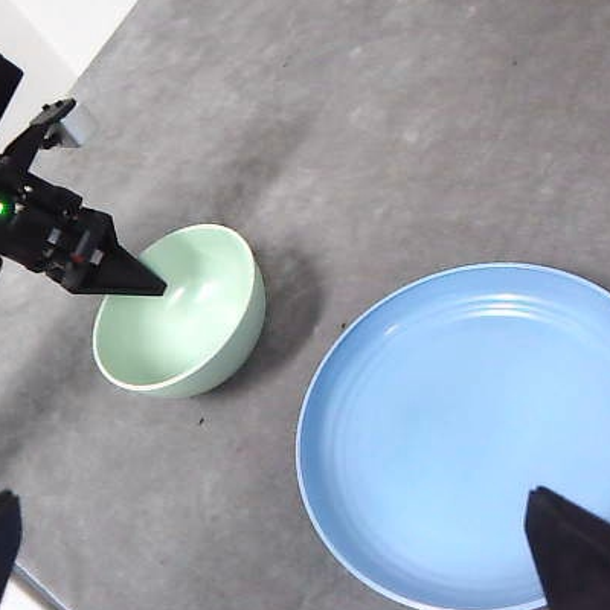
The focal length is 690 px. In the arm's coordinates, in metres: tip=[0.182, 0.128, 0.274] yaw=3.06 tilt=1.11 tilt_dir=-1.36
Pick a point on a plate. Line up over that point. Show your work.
Plate: pixel (490, 433)
Going straight down, the gripper lands: below the image
Gap right in the image ≈ -0.003 m
Gap up in the image ≈ 0.140 m
Image right, in the arm's axes = (cos(yaw), sin(yaw)) = (cos(3.06), sin(3.06)) = (-0.997, 0.082)
Image up, in the arm's axes = (-sin(yaw), cos(yaw)) = (-0.082, -0.997)
Move = gap right × image right + gap up × image up = -0.003 × (-0.997, 0.082) + 0.140 × (-0.082, -0.997) = (-0.008, -0.140) m
New position = tip + move = (0.182, 0.128) + (-0.008, -0.140) = (0.174, -0.012) m
Distance to move = √((-0.008)² + (-0.140)²) = 0.140 m
Lined up before moving (within 0.02 m)? 0.140 ≥ 0.02, so no
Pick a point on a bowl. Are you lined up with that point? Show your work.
Bowl: pixel (183, 316)
Going straight down, the gripper lands: below the image
Gap right in the image ≈ -0.208 m
Gap up in the image ≈ 0.294 m
Image right, in the arm's axes = (cos(yaw), sin(yaw)) = (cos(3.06), sin(3.06)) = (-0.997, 0.082)
Image up, in the arm's axes = (-sin(yaw), cos(yaw)) = (-0.082, -0.997)
Move = gap right × image right + gap up × image up = -0.208 × (-0.997, 0.082) + 0.294 × (-0.082, -0.997) = (0.183, -0.310) m
New position = tip + move = (0.182, 0.128) + (0.183, -0.310) = (0.365, -0.182) m
Distance to move = √(0.183² + (-0.310)²) = 0.360 m
Lined up (within 0.02 m)? 0.360 ≥ 0.02, so no
